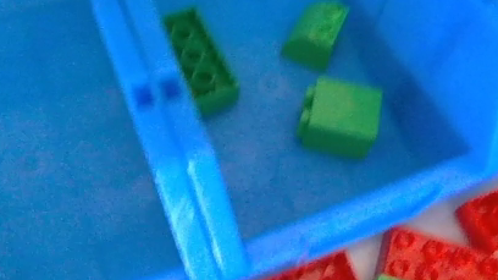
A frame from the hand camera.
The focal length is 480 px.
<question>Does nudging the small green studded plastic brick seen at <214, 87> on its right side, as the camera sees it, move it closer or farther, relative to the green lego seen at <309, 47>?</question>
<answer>farther</answer>
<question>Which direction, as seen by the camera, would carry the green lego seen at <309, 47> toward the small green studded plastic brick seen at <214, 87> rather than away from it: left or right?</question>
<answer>left</answer>
